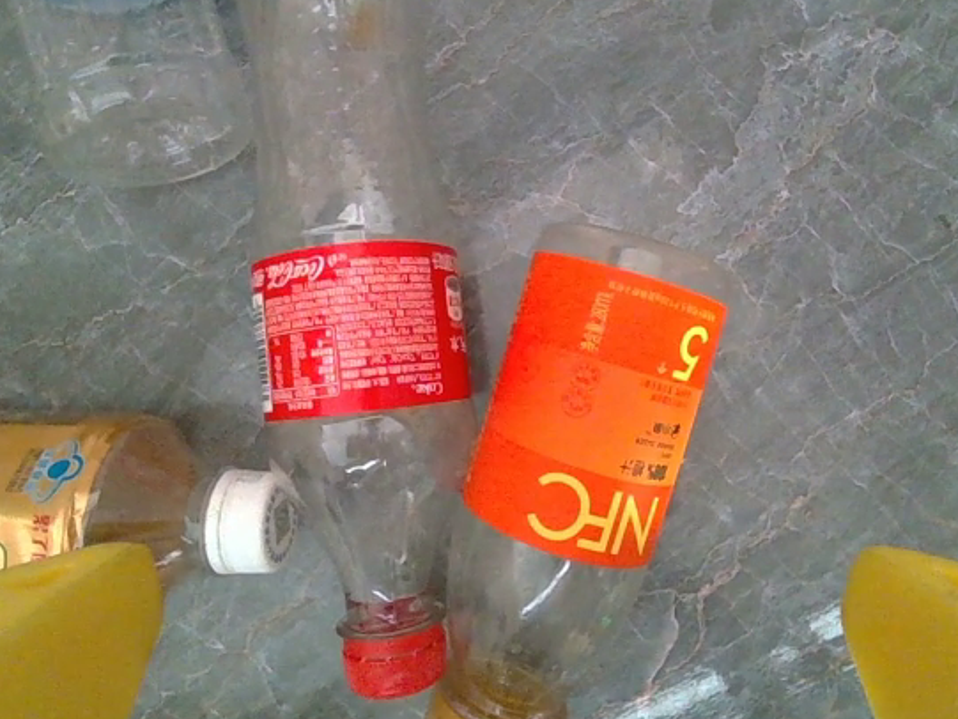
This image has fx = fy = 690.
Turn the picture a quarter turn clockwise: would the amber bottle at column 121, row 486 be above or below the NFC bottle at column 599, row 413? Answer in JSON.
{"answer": "above"}

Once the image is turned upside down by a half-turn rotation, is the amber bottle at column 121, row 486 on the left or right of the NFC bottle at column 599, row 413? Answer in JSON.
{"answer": "right"}

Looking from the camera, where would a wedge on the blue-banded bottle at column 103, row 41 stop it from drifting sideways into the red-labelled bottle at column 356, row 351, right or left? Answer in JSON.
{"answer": "right"}

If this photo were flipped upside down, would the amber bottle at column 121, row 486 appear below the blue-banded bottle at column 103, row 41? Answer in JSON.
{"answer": "no"}

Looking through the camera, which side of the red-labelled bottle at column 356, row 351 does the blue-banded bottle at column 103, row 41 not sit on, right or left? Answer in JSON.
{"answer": "right"}

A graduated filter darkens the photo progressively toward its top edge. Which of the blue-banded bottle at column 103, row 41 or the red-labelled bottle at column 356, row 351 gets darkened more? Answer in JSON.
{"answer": "the blue-banded bottle"}

